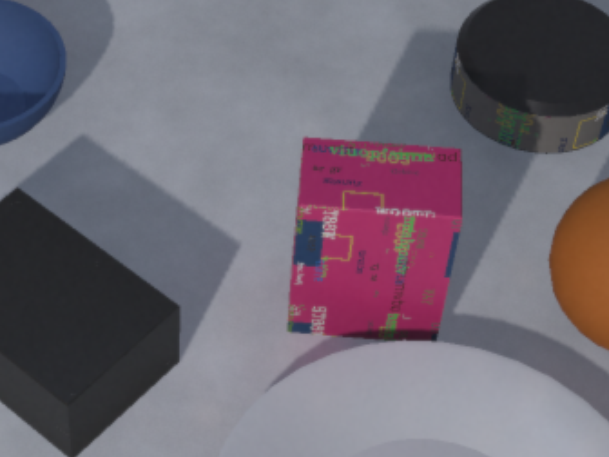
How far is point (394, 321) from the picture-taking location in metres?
0.740

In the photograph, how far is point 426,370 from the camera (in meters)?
0.725

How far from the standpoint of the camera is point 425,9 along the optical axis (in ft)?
2.908

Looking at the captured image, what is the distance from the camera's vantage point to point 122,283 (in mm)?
708

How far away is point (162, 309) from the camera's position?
2.301 ft
